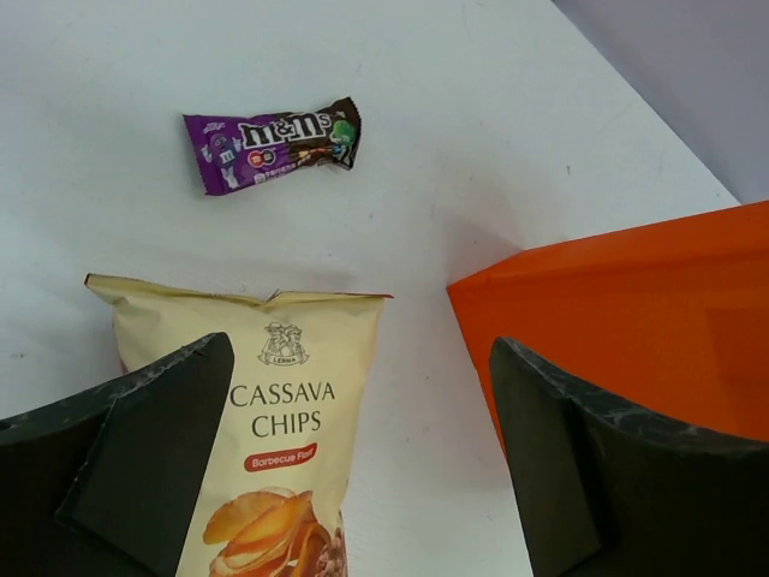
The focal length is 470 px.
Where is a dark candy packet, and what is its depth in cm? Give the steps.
Pixel: (242, 153)
Edges: (196, 156), (358, 138)
Apparent size = √((358 − 196)² + (156 − 138)²) = 163 px
Actual size ≈ 12.5 cm
Depth = focal length × actual size / apparent size = 470 × 12.5 / 163 = 36.0 cm
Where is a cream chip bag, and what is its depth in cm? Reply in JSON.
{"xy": [266, 517], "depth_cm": 25.0}
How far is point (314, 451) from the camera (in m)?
0.28
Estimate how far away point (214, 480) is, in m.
0.24
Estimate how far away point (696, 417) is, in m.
0.27
